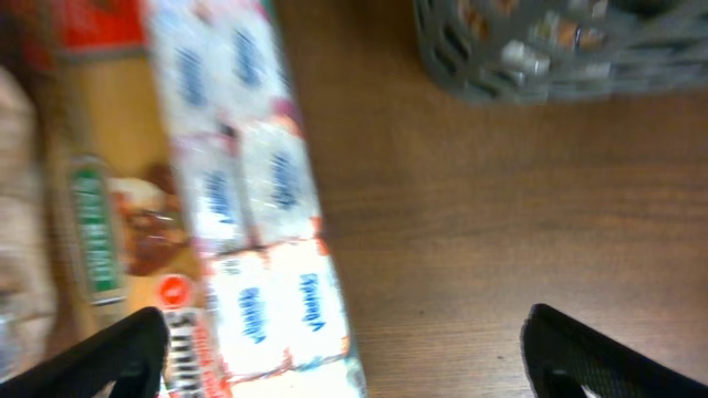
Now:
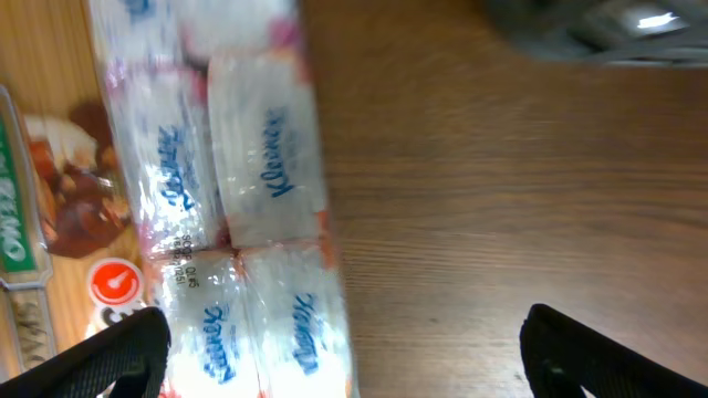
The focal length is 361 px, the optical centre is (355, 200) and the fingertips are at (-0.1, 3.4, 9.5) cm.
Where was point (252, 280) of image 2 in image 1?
[273, 267]
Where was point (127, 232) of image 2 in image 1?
[183, 253]
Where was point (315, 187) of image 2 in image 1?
[311, 201]
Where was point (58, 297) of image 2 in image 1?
[134, 307]
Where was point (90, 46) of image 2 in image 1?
[158, 127]
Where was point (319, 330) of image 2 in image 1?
[321, 298]
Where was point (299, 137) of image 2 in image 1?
[297, 170]
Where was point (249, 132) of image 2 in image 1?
[264, 169]
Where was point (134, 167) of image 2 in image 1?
[191, 199]
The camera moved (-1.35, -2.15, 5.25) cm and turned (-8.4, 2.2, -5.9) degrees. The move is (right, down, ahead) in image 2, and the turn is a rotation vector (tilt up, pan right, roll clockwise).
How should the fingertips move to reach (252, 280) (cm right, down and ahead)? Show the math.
In image 1: (273, 267)
Lens distortion: small
With the camera's turn undone = (273, 267) rotated by (8.4, -2.2, 5.9) degrees = (256, 204)
Disparity in y = 204 - 280 = -76 px
Pixels from centre = 204 - 200 = 4 px
Depth = (focal length * move down - pixels from centre * move ahead) / disparity = (361 * (-2.15) - 4 * 5.25) / (-76) = (-776.15 - 21) / (-76) = -797.15 / (-76) = 10.5 cm
Right of the camera = (x - centre x) * depth / focal length = (252 - 355) * 10.5 / 361 = -3.0 cm
Down from the camera = (y - centre y) * depth / focal length = (280 - 200) * 10.5 / 361 = 2.3 cm
Offset = (right, down, depth) - fingertips = (-3.0, 2.3, 10.5) - (-0.1, 3.4, 9.5) = (-2.9, -1.1, 1.0) cm
Is that point where the fingertips would close? maybe
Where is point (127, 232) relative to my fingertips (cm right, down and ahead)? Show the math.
In image 1: (183, 253)
Lens distortion: small
With the camera's turn undone = (183, 253) rotated by (8.4, -2.2, 5.9) degrees = (165, 181)
Disparity in y = 181 - 232 = -51 px
Pixels from centre = 181 - 200 = -19 px
Depth = (focal length * move down - pixels from centre * move ahead) / disparity = (361 * (-2.15) - (-19) * 5.25) / (-51) = (-776.15 - (-99.75)) / (-51) = -676.4 / (-51) = 13.3 cm
Right of the camera = (x - centre x) * depth / focal length = (127 - 355) * 13.3 / 361 = -8.4 cm
Down from the camera = (y - centre y) * depth / focal length = (232 - 200) * 13.3 / 361 = 1.2 cm
Offset = (right, down, depth) - fingertips = (-8.4, 1.2, 13.3) - (-0.1, 3.4, 9.5) = (-8.3, -2.2, 3.8) cm
Is that point where the fingertips would close? no
